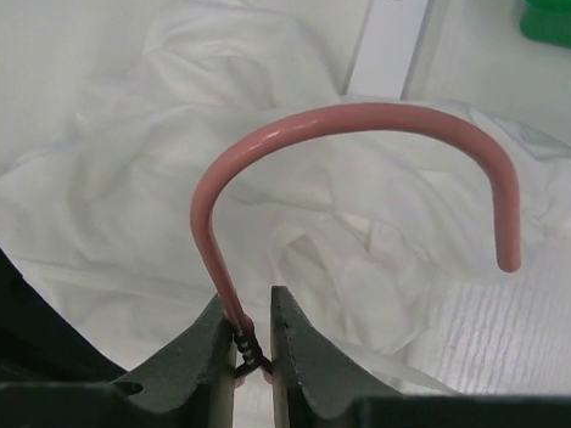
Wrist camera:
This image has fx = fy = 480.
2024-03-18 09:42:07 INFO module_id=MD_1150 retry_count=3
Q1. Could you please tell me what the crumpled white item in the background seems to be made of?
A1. It seems to be made of a thin, soft material such as fabric or plastic sheeting.

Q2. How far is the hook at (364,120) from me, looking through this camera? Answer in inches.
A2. 3 inches

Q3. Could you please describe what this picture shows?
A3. A dark gripper holds a curved, pinkish-brown hook-shaped object by its narrow, twisted end, above crumpled white material on a pale surface, with part of a green object in the top right corner.

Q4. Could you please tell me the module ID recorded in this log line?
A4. MD_1150

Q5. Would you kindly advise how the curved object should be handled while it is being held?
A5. Keep a steady grip on its narrow end and move slowly so that the curved part doesn't snag on the white material.

